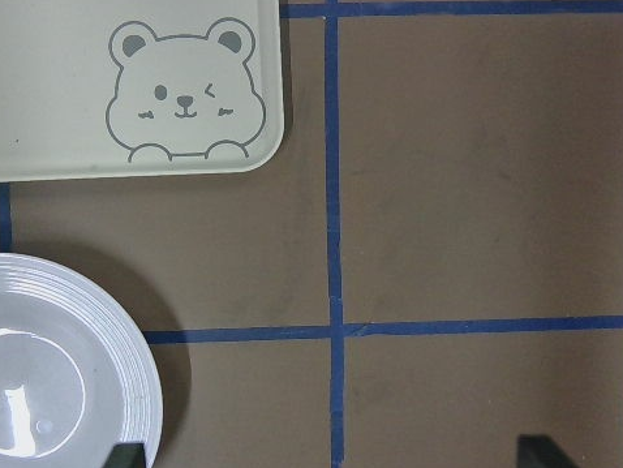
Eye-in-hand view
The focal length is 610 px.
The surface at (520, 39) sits 45 centimeters from the camera.
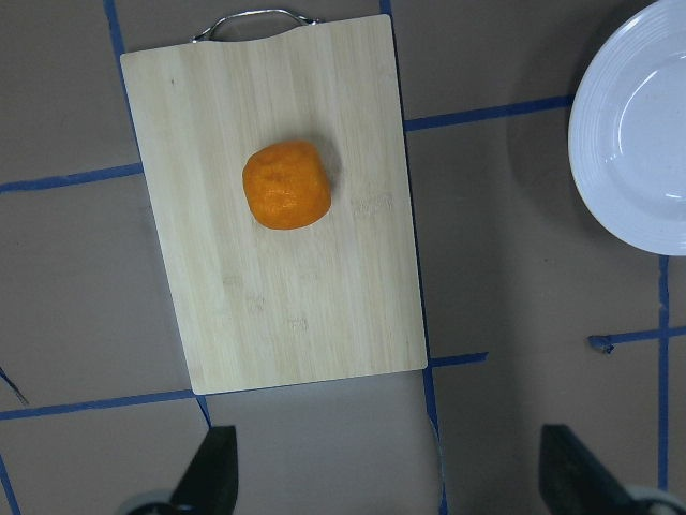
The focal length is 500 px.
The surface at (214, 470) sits 12 centimeters from the camera.
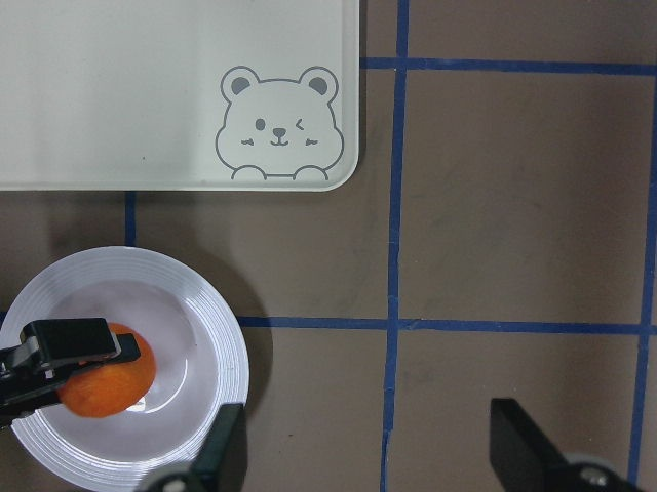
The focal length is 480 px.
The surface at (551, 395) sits 45 centimeters from the camera.
